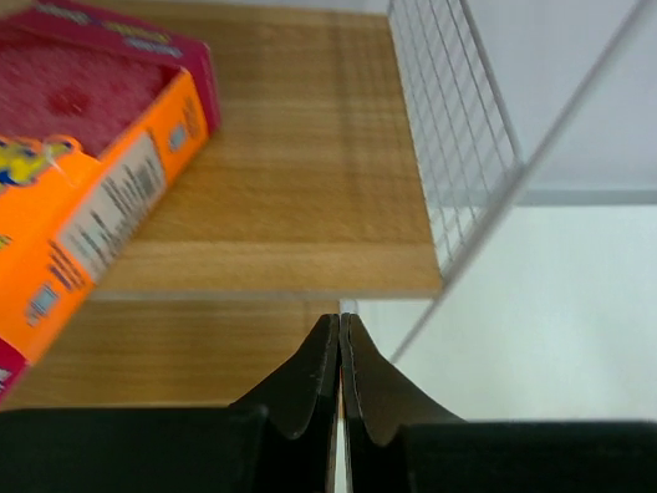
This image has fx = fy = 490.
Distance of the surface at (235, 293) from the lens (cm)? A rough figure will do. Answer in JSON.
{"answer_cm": 19}
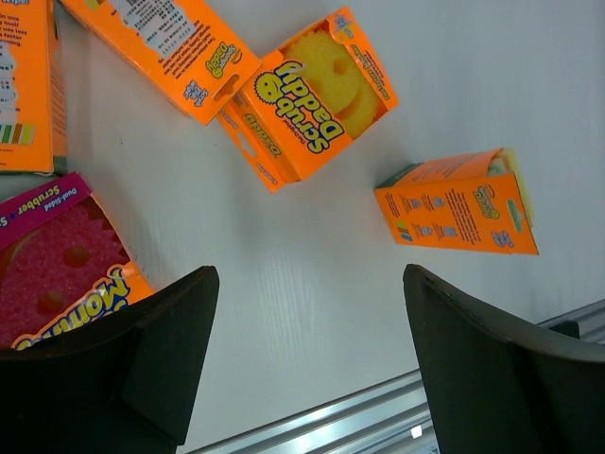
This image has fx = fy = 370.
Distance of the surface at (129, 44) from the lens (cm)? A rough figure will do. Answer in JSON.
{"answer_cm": 25}
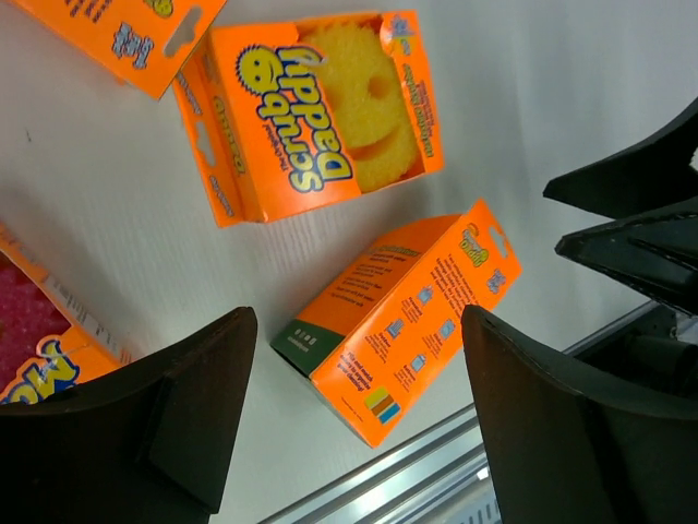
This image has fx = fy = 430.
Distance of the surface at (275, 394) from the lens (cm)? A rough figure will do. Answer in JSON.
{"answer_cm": 29}
